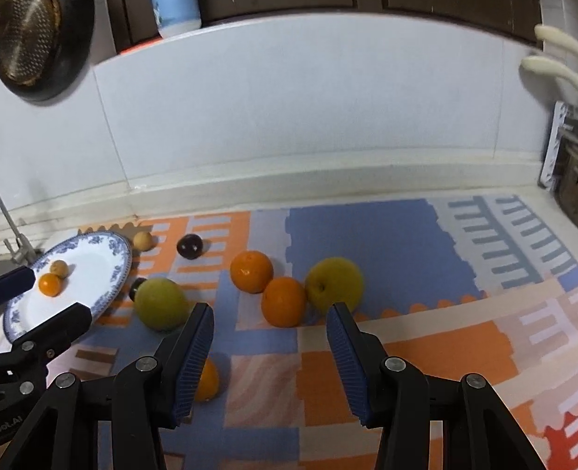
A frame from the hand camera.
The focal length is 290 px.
**Question:** checking depth order, the point at column 198, row 150 or the point at column 387, row 327 nearer the camera?
**Answer:** The point at column 387, row 327.

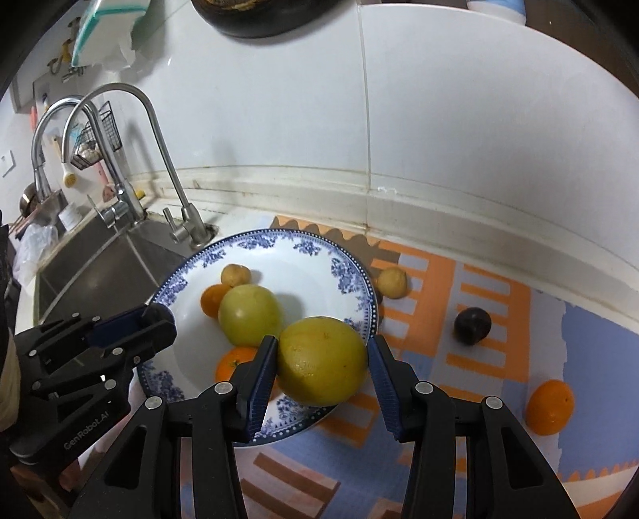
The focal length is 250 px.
**Question:** checking depth order, the point at column 392, row 112 or the point at column 410, row 392 nearer the camera?
**Answer:** The point at column 410, row 392.

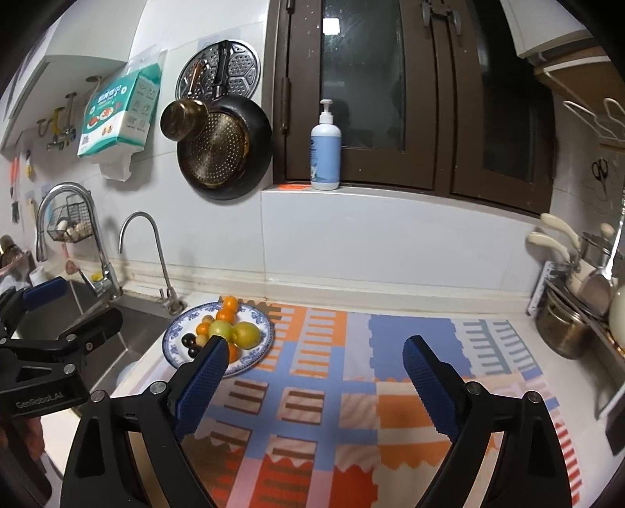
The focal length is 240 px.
**Question:** checking depth order, the point at column 472, row 357 or the point at column 119, row 205 nearer the camera?
**Answer:** The point at column 472, row 357.

